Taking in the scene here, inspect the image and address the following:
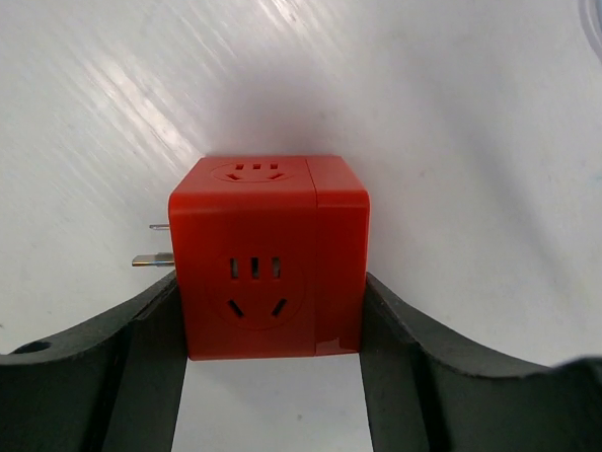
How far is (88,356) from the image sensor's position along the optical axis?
0.069m

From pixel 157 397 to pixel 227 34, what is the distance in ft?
0.411

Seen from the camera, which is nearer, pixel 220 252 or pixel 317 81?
pixel 220 252

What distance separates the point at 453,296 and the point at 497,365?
13.8 cm

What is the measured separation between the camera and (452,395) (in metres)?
0.060

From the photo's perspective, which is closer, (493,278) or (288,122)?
(288,122)

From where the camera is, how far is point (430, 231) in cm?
18.2

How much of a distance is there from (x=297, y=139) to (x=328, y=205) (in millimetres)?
61

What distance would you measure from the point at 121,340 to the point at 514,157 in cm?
16.6

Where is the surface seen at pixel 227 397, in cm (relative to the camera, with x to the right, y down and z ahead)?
(-4.0, 9.3, 21.2)

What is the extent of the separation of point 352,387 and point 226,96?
0.161 meters

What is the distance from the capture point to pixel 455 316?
0.659 ft

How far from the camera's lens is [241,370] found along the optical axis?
0.206m

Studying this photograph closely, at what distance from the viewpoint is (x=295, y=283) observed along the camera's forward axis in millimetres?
118

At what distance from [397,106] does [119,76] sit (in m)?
0.110

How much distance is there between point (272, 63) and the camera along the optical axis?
0.152 metres

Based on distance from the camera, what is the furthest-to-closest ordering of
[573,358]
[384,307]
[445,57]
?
[573,358] → [445,57] → [384,307]

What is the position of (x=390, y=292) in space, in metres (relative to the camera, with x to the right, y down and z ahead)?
(0.026, 0.019, 0.117)

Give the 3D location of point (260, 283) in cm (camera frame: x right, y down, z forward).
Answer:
(-1.2, 1.7, 11.7)

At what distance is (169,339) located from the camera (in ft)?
0.371

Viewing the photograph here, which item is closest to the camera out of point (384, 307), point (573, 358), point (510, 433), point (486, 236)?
point (510, 433)

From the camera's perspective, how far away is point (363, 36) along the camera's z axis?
150mm

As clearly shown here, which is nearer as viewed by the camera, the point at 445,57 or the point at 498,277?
the point at 445,57
